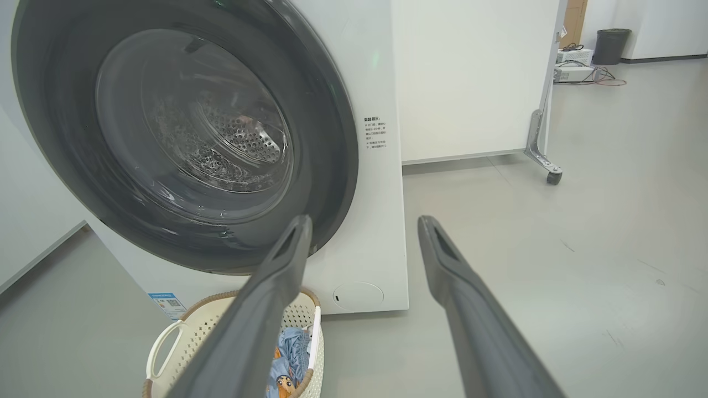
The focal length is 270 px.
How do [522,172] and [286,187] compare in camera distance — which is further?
[522,172]

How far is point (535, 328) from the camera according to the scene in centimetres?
54.3

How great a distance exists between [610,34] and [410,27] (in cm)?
267.0

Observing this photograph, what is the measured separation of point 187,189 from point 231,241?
0.12 m

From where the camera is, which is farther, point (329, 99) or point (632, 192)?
point (632, 192)

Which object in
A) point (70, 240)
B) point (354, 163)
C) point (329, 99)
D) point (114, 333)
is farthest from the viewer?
point (70, 240)

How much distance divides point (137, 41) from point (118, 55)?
3.7 centimetres

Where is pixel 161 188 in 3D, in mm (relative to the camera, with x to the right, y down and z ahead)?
(-322, -48, 447)

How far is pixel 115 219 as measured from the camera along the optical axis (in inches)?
17.10

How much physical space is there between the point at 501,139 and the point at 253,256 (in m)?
0.99

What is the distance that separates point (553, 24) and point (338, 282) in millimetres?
1009

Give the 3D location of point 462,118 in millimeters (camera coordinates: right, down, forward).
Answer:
(399, -360, 971)

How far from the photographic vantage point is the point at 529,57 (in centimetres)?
85.6

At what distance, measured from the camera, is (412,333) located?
22.69 inches

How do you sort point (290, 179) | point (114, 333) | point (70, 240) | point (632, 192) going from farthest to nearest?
point (70, 240) → point (632, 192) → point (114, 333) → point (290, 179)

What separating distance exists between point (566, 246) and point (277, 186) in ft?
2.48

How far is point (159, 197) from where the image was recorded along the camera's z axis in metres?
0.45

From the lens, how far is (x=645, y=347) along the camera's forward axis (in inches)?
18.54

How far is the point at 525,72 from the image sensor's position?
88.3 cm

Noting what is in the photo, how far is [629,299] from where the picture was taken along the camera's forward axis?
1.813ft

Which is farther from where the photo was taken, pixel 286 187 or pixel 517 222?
pixel 517 222

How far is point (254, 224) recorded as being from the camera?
444mm

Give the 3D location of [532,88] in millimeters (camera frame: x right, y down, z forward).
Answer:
(621, -445, 909)
